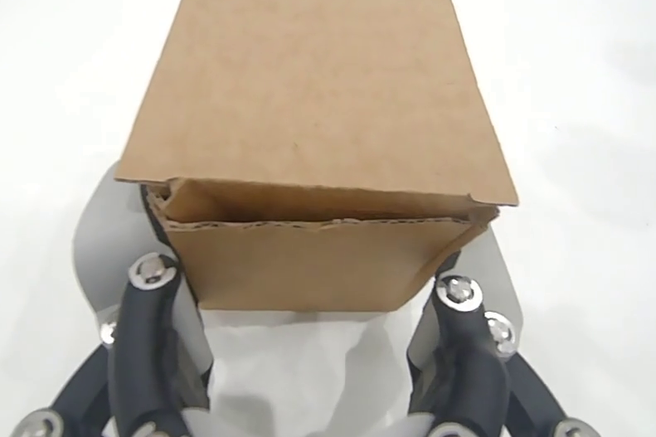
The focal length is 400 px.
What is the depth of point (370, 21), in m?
0.112
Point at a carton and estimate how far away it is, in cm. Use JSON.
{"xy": [318, 104], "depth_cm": 9.3}
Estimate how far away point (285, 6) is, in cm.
11.3
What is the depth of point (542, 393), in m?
0.080
